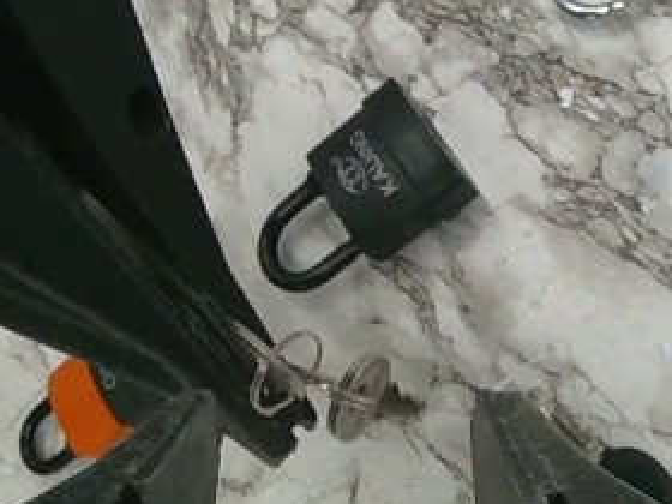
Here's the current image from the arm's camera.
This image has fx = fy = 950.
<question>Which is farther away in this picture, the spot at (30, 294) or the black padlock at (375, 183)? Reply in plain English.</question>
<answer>Looking at the spot at (30, 294) and the black padlock at (375, 183), the one further back is the black padlock at (375, 183).</answer>
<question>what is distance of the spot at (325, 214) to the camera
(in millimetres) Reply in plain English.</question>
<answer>The spot at (325, 214) is at a depth of 390 millimeters.</answer>
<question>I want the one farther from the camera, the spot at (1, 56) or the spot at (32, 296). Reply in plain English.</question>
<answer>From the camera's viewpoint, the farther of the spot at (1, 56) and the spot at (32, 296) is the spot at (32, 296).</answer>
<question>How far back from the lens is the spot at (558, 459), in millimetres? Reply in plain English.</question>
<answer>By my estimate, the spot at (558, 459) is 106 millimeters from the camera.</answer>
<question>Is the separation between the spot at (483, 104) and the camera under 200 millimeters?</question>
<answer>no</answer>
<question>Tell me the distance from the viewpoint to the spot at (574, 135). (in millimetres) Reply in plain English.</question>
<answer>The range from the camera to the spot at (574, 135) is 353 millimeters.</answer>
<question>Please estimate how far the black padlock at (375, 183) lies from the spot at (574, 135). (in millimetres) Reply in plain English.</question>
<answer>Straight-line distance, the black padlock at (375, 183) to the spot at (574, 135): 77 millimeters.</answer>
